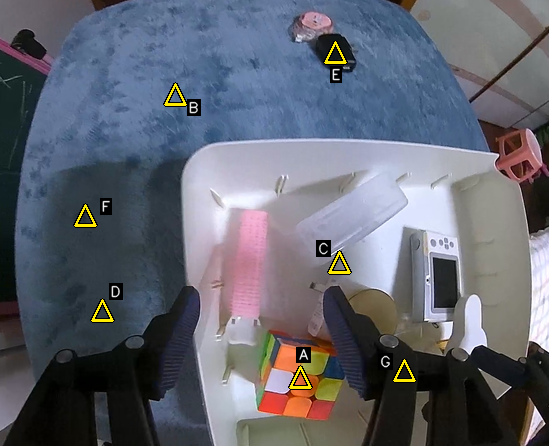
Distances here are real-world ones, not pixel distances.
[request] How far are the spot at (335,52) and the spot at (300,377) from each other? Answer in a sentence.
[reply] It's about 316 mm.
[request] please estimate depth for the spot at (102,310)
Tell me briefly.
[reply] 181 mm, roughly.
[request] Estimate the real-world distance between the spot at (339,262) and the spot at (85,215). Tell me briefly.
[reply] approx 239 mm
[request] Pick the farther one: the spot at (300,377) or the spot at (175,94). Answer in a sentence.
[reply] I think the spot at (175,94).
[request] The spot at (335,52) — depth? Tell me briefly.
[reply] Approximately 241 mm.
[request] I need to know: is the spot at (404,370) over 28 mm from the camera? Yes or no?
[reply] yes
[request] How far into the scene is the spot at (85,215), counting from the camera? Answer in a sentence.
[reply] I'd estimate 193 mm.
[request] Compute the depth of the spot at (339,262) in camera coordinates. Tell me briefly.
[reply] Depth: 214 mm.
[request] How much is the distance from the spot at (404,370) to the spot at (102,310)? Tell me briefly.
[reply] ~229 mm
